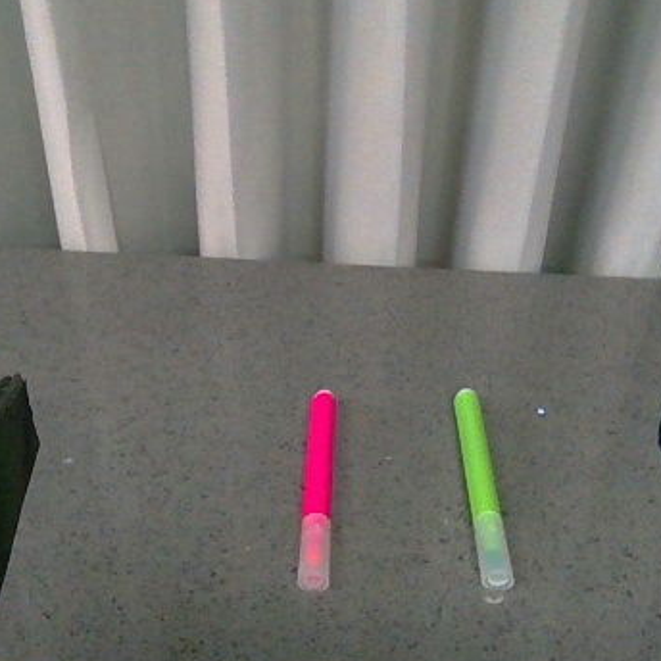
Compute the distance from the fingertips to the magenta-pink marker at (318, 483).
Approx. 0.338 meters.
